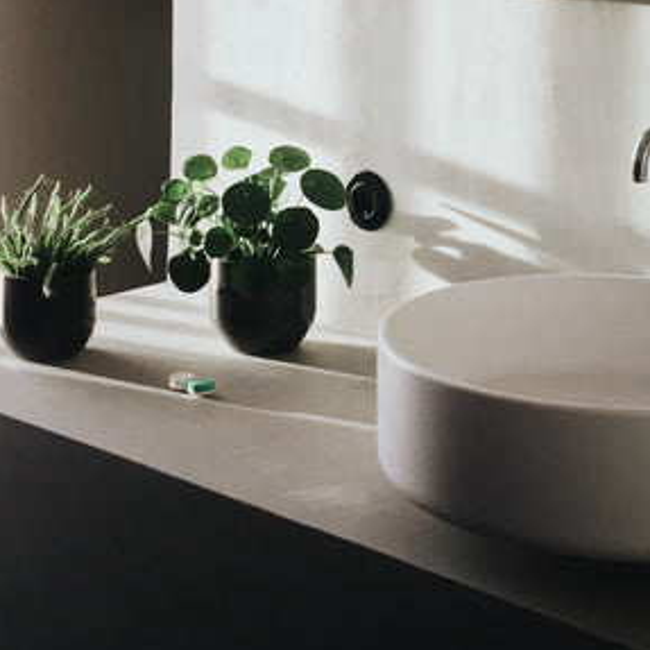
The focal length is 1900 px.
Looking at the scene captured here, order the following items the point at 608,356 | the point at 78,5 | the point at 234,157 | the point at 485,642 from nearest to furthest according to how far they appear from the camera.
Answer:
the point at 485,642
the point at 608,356
the point at 234,157
the point at 78,5

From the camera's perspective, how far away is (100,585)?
2151 mm

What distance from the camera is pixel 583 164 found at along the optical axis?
2286 millimetres

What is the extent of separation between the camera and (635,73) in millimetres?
2207

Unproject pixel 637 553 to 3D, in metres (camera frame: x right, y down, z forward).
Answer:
(0.27, 0.20, 1.66)

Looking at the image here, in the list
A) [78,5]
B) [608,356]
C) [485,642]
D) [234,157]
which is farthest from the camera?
[78,5]

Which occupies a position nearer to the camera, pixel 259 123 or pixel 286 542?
pixel 286 542

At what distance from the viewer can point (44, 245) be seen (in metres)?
2.38

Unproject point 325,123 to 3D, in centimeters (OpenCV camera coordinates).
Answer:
(0, -27, 259)

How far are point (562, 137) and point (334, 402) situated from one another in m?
0.42

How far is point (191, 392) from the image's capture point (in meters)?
2.29

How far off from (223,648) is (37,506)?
1.05ft

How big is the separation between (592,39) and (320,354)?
0.55 m

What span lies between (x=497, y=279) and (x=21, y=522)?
2.04ft

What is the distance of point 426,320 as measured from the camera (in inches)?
80.4

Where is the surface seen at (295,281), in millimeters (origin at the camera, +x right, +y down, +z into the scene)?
(-37, -55, 2408)

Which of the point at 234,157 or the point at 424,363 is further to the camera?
the point at 234,157

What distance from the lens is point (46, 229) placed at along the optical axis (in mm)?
2404

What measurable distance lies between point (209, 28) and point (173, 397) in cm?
67

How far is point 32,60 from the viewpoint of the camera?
3520 millimetres

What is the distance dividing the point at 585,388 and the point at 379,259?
0.53 metres

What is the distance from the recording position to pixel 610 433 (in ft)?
5.34

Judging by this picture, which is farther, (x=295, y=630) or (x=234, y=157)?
(x=234, y=157)
